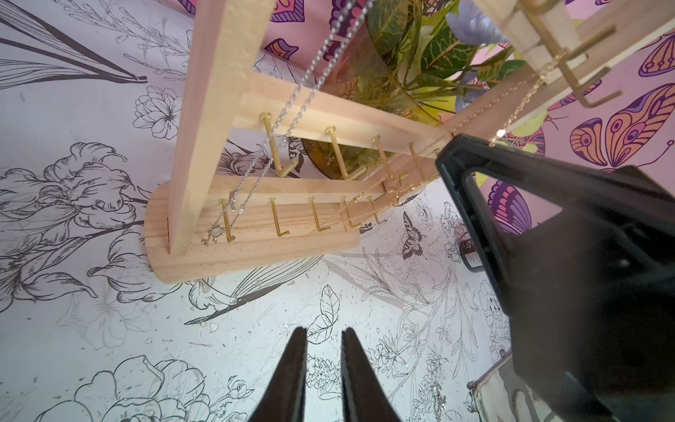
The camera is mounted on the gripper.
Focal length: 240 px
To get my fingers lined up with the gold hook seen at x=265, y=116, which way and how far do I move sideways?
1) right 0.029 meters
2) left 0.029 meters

2

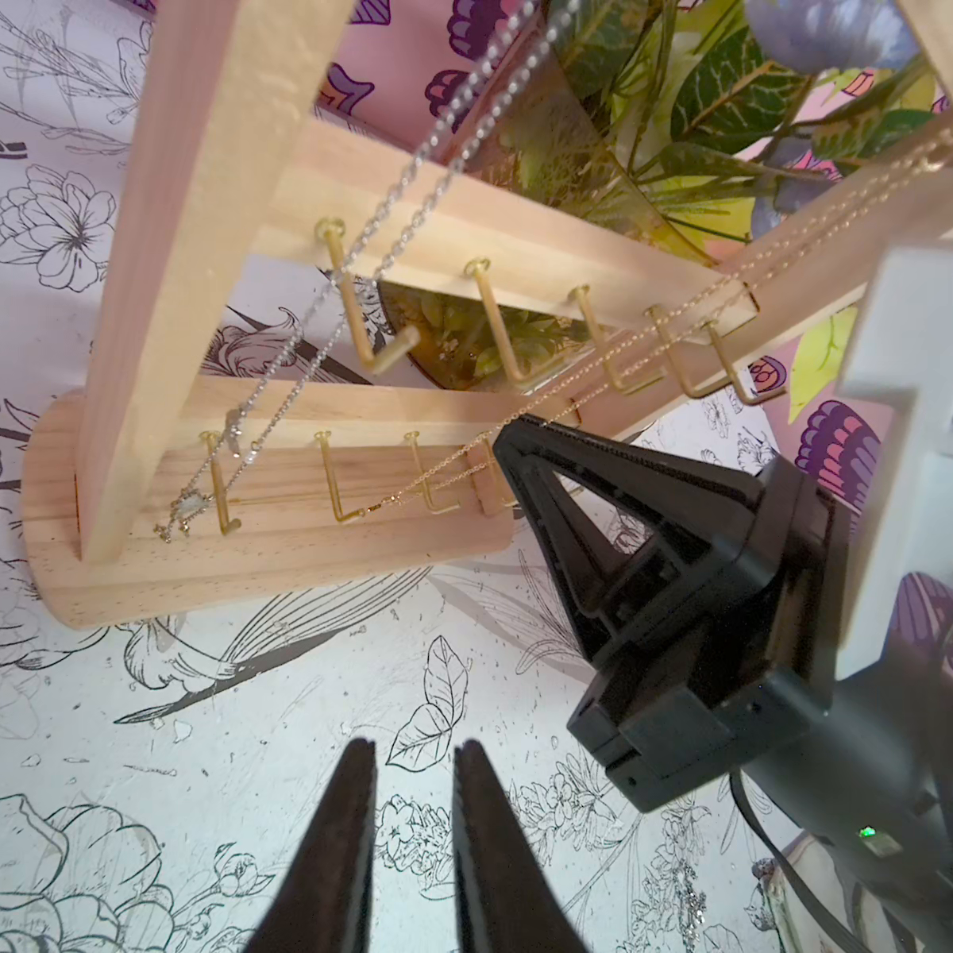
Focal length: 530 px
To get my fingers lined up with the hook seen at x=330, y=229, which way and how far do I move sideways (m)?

left 0.017 meters

